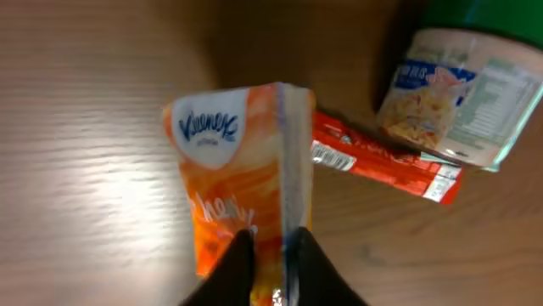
Q: If the red snack bar @ (383, 161) tows the orange Kleenex tissue pack @ (229, 170) behind it, which way is the pair heading in the image, left or right?
A: right
Q: Project the centers of the red snack bar @ (383, 161) and the orange Kleenex tissue pack @ (229, 170) onto the image's horizontal axis. Which end of the resulting interval, right or left, comes from the red snack bar @ (383, 161)?
A: right
Q: Could the gripper sweep through the whole right half of the photo and hit the part of the printed tub @ (459, 93)?
A: yes
Q: For someone looking through this camera's viewfinder, is the printed tub @ (459, 93) on their left or right?
A: right
